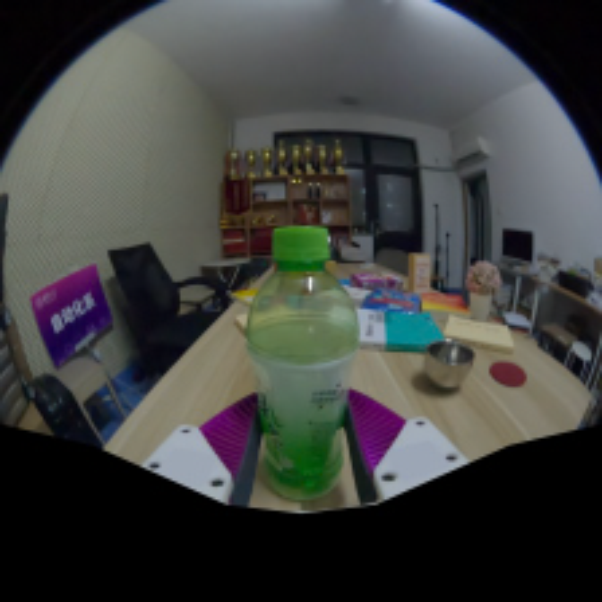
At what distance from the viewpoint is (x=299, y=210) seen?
2.932m

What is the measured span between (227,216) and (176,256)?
1.208m

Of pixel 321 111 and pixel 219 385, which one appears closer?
pixel 219 385

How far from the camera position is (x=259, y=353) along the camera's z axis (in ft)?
0.317

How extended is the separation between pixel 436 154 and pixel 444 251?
1647 millimetres

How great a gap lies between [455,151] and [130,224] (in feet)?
13.909

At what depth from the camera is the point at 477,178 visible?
2.412 metres

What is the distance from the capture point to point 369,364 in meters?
0.382

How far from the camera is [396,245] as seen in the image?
3255 mm

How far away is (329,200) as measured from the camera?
2895 mm

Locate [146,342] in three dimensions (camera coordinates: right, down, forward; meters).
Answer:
(-0.827, 0.228, 1.029)

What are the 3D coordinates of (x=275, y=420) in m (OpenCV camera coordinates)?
(-0.013, 0.060, 0.105)

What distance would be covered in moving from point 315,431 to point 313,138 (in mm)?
3662

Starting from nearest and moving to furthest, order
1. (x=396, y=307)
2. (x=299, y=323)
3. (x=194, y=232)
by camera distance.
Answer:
(x=299, y=323) < (x=396, y=307) < (x=194, y=232)

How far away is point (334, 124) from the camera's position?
2.730 metres

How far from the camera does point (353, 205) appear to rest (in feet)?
10.228

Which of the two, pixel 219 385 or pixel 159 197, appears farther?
pixel 159 197
